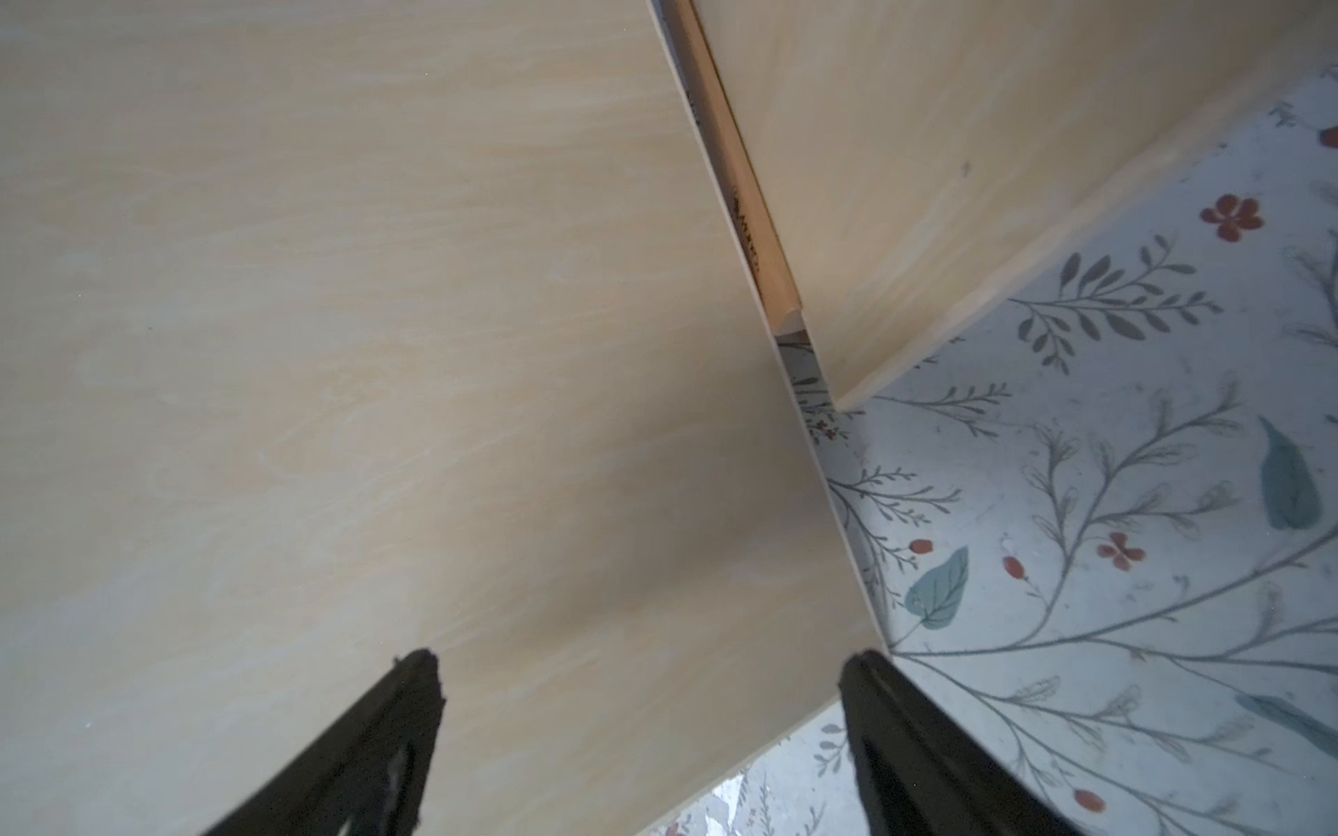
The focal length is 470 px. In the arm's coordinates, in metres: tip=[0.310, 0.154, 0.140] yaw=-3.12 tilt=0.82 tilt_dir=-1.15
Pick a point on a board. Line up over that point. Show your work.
Board: at (397, 405)
Going straight down, the gripper lands at: (734, 624)
Offset right in the picture ≈ -0.086 m
Offset up in the picture ≈ 0.063 m
Picture right, in the arm's axes = (cos(yaw), sin(yaw)) = (cos(-3.12), sin(-3.12)) = (-1.000, -0.022)
Picture up, in the arm's axes = (-sin(yaw), cos(yaw)) = (0.022, -1.000)
Move = offset right × picture right + offset up × picture up = -0.086 × (-1.000, -0.022) + 0.063 × (0.022, -1.000) = (0.087, -0.061) m
Target = tip + move = (0.310, 0.154) + (0.087, -0.061) = (0.397, 0.093) m
Length of the move = √(0.087² + (-0.061)²) = 0.106 m
Lined up to begin with (within 0.02 m)? 0.106 ≥ 0.02, so no
